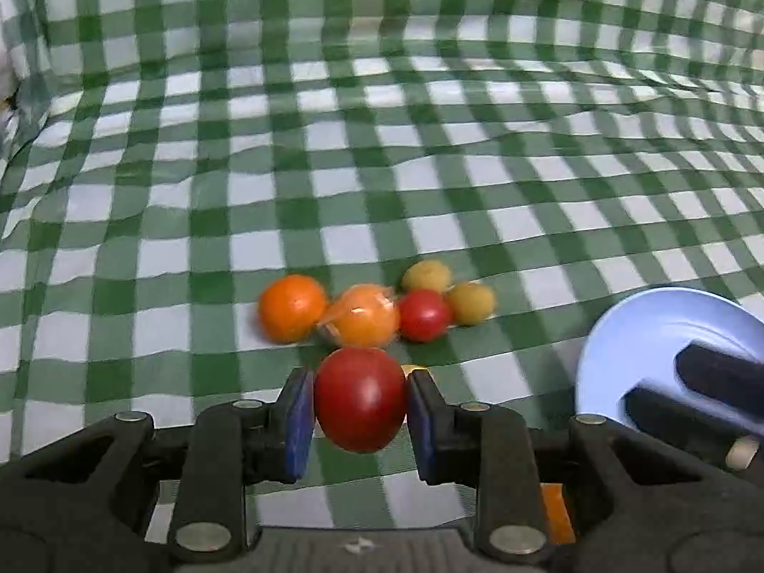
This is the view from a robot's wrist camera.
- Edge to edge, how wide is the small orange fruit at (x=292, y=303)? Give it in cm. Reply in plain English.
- From the image, the width of the small orange fruit at (x=292, y=303) is estimated at 3.9 cm.
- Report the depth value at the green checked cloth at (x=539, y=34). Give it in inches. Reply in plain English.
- In this image, the depth of the green checked cloth at (x=539, y=34) is roughly 22.1 in.
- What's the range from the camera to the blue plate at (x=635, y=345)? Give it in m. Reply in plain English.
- From the lens, the blue plate at (x=635, y=345) is about 0.298 m away.
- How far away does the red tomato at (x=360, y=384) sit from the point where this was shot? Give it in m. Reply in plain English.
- From the viewpoint of this photo, the red tomato at (x=360, y=384) is 0.142 m away.
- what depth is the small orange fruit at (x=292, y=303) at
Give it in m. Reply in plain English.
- The range from the camera to the small orange fruit at (x=292, y=303) is 0.280 m.
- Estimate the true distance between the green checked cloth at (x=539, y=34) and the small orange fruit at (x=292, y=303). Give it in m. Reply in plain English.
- Going straight from the green checked cloth at (x=539, y=34) to the small orange fruit at (x=292, y=303) covers 0.464 m.
